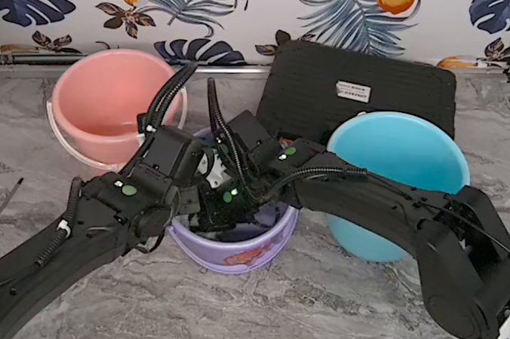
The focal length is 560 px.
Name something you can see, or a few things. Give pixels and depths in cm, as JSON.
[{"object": "black plastic tool case", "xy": [317, 88], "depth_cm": 111.4}]
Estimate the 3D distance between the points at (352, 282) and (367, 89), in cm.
38.4
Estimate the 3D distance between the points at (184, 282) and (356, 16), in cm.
63.8
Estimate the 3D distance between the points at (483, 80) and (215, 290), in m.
0.755
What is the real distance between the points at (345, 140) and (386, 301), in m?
0.273
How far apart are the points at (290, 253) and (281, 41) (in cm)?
47.2
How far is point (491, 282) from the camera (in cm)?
55.0
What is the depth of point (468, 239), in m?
0.590
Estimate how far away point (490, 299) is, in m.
0.542
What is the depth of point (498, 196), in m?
1.048
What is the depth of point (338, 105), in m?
1.099
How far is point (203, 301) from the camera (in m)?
0.914
